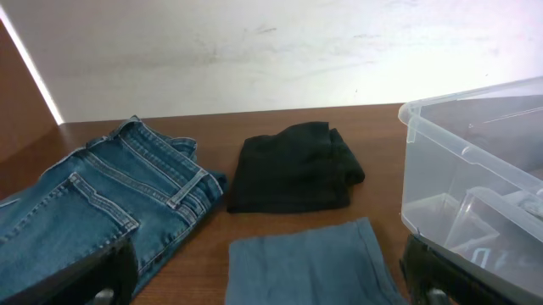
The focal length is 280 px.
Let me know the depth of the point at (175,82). approx. 61cm
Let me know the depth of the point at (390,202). approx. 35cm
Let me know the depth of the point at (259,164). approx. 42cm
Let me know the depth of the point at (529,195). approx. 17cm
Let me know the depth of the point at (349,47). approx. 55cm
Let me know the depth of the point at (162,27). approx. 55cm
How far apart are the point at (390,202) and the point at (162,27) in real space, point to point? approx. 53cm
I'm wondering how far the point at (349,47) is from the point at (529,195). approx. 45cm
